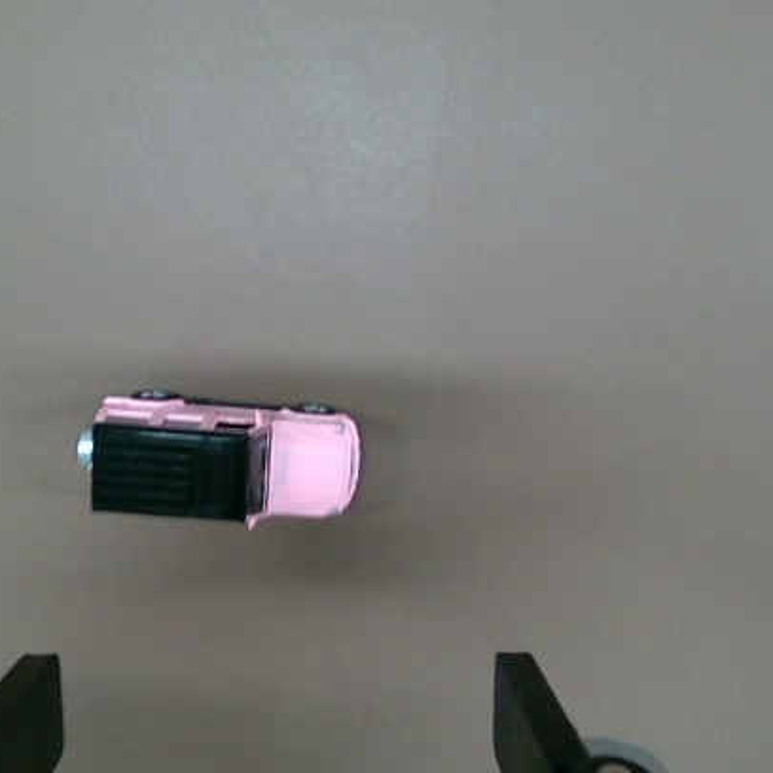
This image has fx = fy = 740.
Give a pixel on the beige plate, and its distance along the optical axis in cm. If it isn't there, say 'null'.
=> null
Give the lateral move that would center the gripper on the jeep at column 220, row 463. I need it in cm. Roughly is fine. If it isn't there, say 'null'.
=> Roughly 4 cm to the left.
